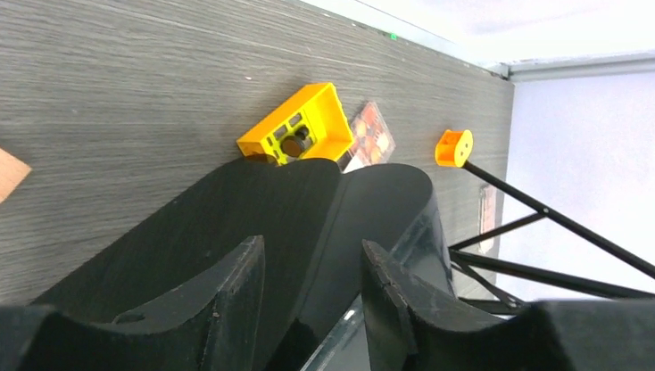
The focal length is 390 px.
distance camera the spot at (368, 81)
A rough figure will do.
Answer:
44 centimetres.
In terms of distance to the camera, which is greater: the spot at (96, 237) or the spot at (207, 77)?
Answer:
The spot at (207, 77).
the spot at (379, 90) further from lens than the spot at (239, 352)
Answer:
Yes.
I'd like to know the distance between the spot at (217, 80) and the spot at (239, 352). A rough figure will do.
Answer:
24 centimetres.
What is the distance between the camera and the spot at (217, 80)? A rough figure will do.
Answer:
30 centimetres.
Estimate how far from the lens the spot at (337, 271) is. A rough figure will do.
Answer:
16 centimetres.
